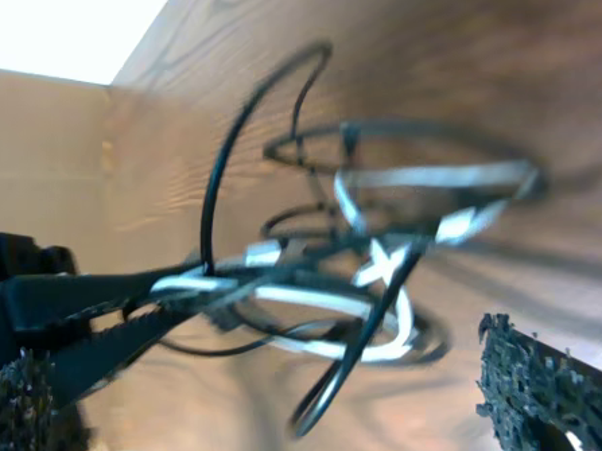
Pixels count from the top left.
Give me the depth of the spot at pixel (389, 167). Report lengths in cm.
34.8 centimetres

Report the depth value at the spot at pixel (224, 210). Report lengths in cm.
54.0 centimetres

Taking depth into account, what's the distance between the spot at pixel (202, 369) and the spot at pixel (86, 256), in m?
0.442 metres

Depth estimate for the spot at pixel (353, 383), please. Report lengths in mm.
378 millimetres

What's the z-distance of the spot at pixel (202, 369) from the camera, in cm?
58.7 centimetres

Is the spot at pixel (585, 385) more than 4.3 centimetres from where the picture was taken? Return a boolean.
True

